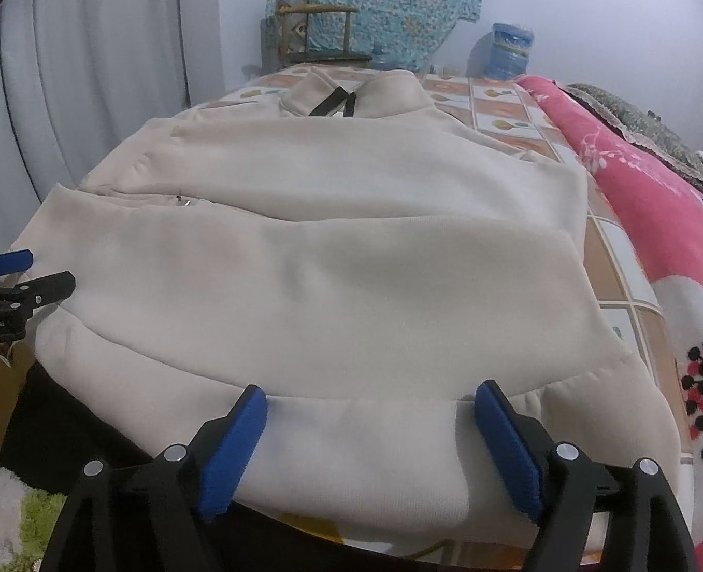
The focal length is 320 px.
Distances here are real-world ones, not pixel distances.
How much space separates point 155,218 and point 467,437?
0.198 metres

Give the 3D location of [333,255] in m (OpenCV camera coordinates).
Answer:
(-0.008, -0.014, 0.148)

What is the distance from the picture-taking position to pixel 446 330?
13.1 centimetres

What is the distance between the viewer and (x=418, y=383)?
4.60 inches

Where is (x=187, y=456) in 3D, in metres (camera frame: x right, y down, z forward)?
(-0.042, 0.042, 0.064)

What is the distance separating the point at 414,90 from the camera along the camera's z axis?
296mm

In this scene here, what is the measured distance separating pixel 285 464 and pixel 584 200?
262 mm

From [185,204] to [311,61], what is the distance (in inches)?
56.99

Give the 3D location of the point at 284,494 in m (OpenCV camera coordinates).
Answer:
(-0.023, 0.068, 0.088)

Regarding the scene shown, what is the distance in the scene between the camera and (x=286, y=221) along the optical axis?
7.01 inches

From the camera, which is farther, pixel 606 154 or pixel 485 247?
pixel 606 154

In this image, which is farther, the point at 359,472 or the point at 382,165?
the point at 382,165

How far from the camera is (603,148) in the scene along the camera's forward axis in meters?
0.303

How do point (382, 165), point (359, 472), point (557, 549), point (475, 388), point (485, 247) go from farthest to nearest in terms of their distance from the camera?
point (382, 165) > point (485, 247) > point (475, 388) > point (359, 472) > point (557, 549)

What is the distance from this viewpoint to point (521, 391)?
0.358ft

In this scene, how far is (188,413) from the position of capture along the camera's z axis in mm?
104

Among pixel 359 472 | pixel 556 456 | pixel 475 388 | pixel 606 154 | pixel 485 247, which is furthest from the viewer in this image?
pixel 606 154

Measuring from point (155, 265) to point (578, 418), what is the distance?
214mm

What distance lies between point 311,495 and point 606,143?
0.520 metres

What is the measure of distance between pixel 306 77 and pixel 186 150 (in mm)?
165

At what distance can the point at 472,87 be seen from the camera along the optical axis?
0.518m

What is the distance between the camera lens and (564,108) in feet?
1.419

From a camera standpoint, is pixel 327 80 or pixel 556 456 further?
pixel 327 80
